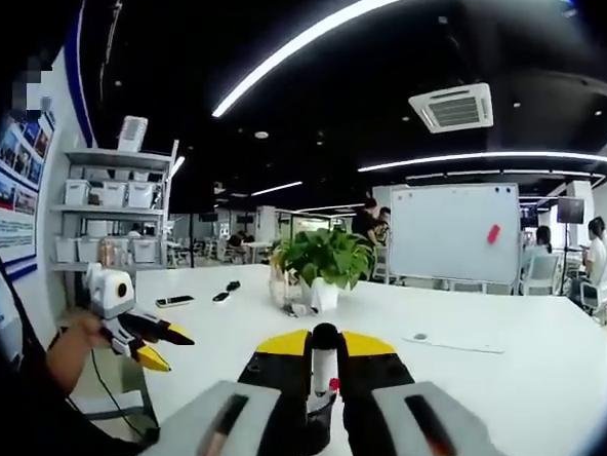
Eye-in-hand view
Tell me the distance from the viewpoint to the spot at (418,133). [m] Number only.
2.760

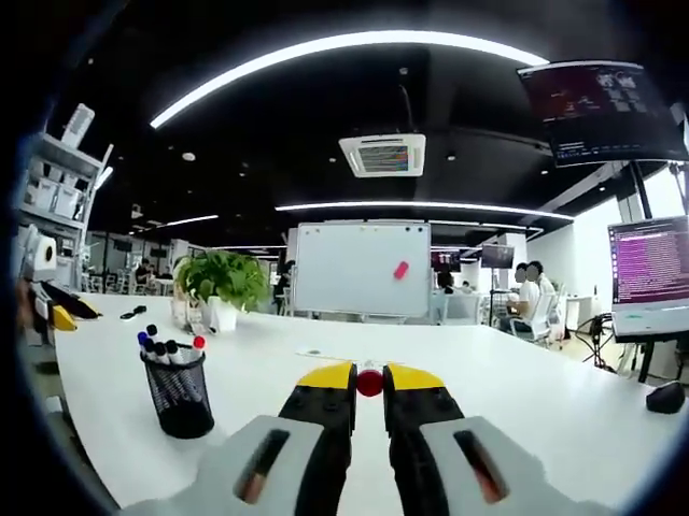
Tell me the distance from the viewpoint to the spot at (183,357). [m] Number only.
0.172

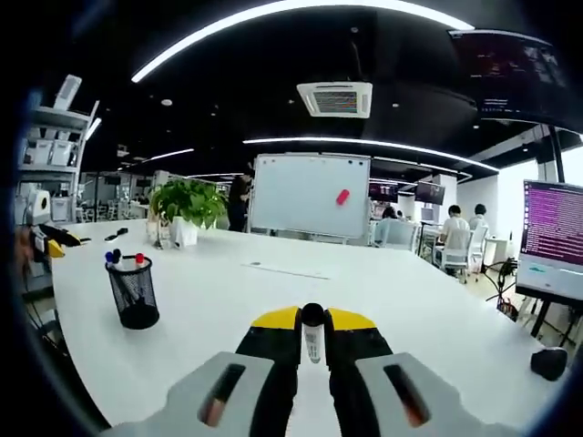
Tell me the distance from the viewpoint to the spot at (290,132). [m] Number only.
3.847

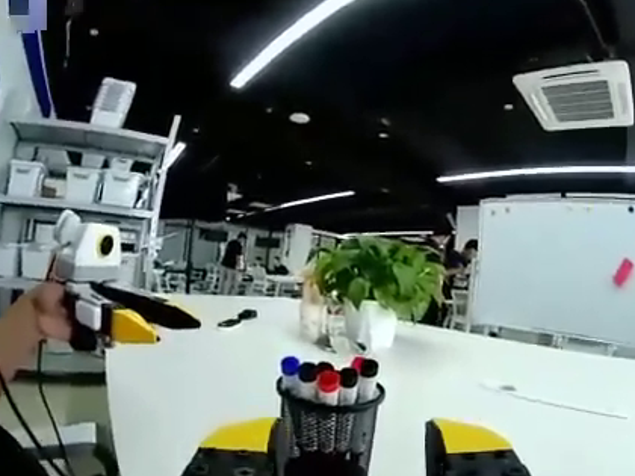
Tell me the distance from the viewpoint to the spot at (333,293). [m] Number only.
0.874

